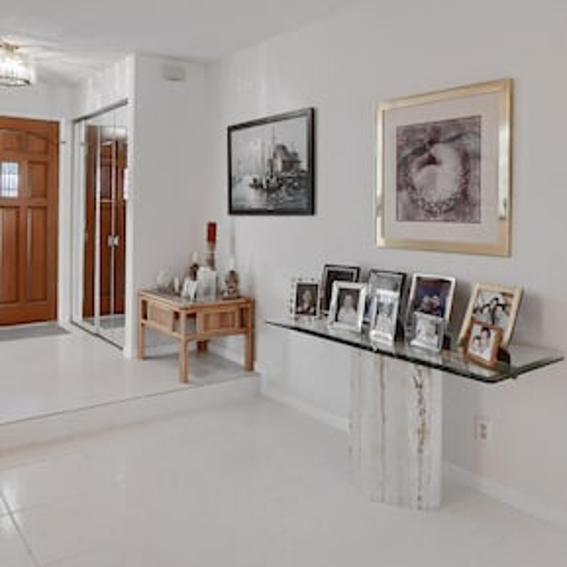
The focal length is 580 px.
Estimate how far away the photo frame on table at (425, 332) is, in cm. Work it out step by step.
Edge pixels: (430, 314), (425, 349)
Physical size ≈ 15.2 cm
Apparent size = √((430 - 425)² + (349 - 314)²) = 35 px
Depth = focal length × physical size / apparent size = 580 × 15.2 / 35 = 251.9 cm
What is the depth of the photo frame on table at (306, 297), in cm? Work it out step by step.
Edge pixels: (304, 279), (304, 316)
Physical size ≈ 21.0 cm
Apparent size = 316 - 279 = 37 px
Depth = focal length × physical size / apparent size = 580 × 21.0 / 37 = 329.2 cm
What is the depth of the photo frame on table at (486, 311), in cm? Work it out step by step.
Edge pixels: (476, 284), (461, 344)
Physical size ≈ 26.7 cm
Apparent size = √((476 - 461)² + (344 - 284)²) = 62 px
Depth = focal length × physical size / apparent size = 580 × 26.7 / 62 = 249.8 cm
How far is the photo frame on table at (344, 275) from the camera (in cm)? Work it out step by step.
Edge pixels: (324, 264), (324, 314)
Physical size ≈ 27.9 cm
Apparent size = 314 - 264 = 50 px
Depth = focal length × physical size / apparent size = 580 × 27.9 / 50 = 323.6 cm
